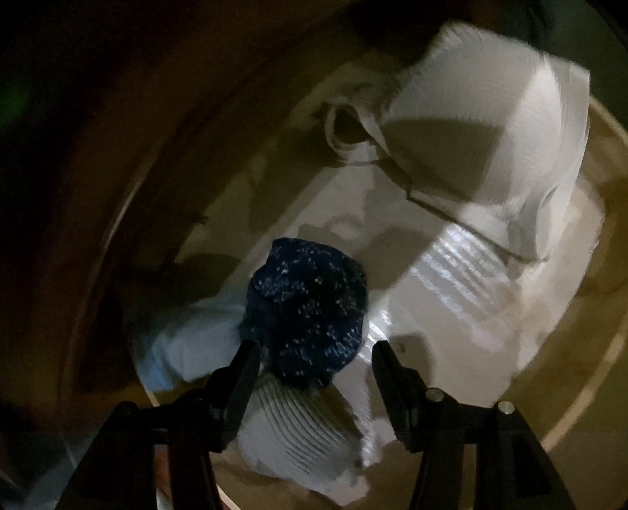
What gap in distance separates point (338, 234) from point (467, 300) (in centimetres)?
8.3

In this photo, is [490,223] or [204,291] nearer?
[490,223]

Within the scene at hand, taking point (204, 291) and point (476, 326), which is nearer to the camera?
point (476, 326)

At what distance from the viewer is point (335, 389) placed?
13.2 cm

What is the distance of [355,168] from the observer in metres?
0.151

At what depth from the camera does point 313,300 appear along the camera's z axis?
119 mm

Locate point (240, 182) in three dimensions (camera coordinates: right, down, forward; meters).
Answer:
(-0.054, -0.054, 0.179)

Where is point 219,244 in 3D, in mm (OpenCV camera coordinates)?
(-69, -8, 176)

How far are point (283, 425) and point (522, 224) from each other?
6.67 inches

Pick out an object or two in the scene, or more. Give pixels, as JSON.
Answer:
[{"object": "pale blue garment", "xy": [194, 347]}, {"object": "cream bra", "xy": [485, 134]}]

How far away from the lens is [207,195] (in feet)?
0.598

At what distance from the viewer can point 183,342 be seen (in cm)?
12.8

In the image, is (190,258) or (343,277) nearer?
(343,277)

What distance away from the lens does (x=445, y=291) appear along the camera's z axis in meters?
0.122

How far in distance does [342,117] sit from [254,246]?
109mm

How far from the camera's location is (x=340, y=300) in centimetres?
11.8

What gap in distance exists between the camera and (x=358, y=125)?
6.10 inches

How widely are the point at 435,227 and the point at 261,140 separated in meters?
0.136
